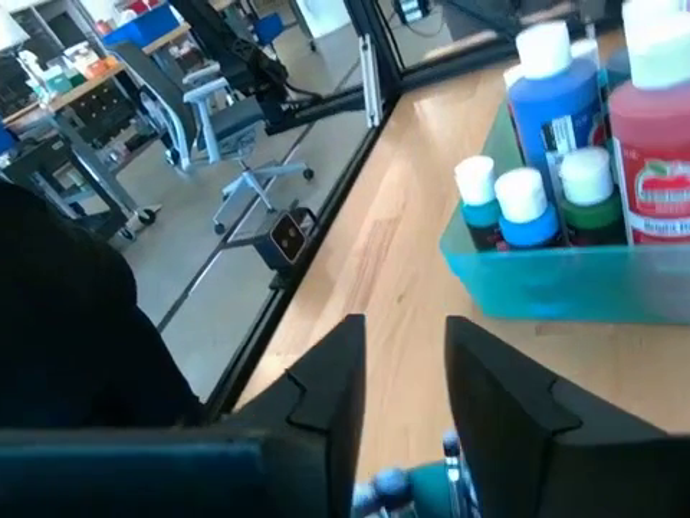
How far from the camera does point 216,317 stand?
6.866ft

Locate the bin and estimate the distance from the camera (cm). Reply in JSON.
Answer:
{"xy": [627, 281], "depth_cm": 25.2}

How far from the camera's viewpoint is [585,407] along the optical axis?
6.4 centimetres

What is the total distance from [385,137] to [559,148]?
0.425 meters

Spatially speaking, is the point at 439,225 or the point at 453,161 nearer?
the point at 439,225

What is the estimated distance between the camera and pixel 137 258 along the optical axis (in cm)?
305.2

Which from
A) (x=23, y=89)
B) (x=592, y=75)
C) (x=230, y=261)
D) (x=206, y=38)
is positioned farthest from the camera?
(x=23, y=89)

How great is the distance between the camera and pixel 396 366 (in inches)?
13.31

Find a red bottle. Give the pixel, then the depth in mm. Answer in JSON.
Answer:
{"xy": [669, 158], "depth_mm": 207}

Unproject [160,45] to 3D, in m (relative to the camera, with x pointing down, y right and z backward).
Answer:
(-1.704, -1.469, -3.756)

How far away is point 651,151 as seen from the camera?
0.209 meters

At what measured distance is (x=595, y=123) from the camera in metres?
0.261

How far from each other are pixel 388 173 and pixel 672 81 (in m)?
0.401

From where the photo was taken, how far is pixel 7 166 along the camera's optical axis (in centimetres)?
282.6

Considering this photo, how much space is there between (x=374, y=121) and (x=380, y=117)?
1.2 cm

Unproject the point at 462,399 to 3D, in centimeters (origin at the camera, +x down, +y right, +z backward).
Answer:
(2.8, 2.3, -9.1)

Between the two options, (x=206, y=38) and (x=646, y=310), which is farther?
(x=206, y=38)

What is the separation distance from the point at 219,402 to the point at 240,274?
194.8 cm

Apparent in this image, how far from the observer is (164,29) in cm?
394.8
